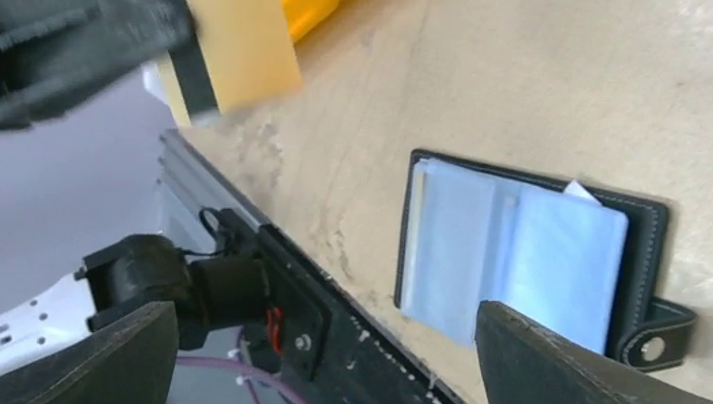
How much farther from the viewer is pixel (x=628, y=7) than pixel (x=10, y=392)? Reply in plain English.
Pixel (x=628, y=7) is farther by 17.3 centimetres.
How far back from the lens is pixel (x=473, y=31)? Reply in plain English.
It's 32.3 centimetres away.
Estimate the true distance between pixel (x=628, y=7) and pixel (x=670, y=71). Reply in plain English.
3.4 centimetres
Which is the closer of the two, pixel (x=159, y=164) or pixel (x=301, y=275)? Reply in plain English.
Pixel (x=301, y=275), by the look of it.
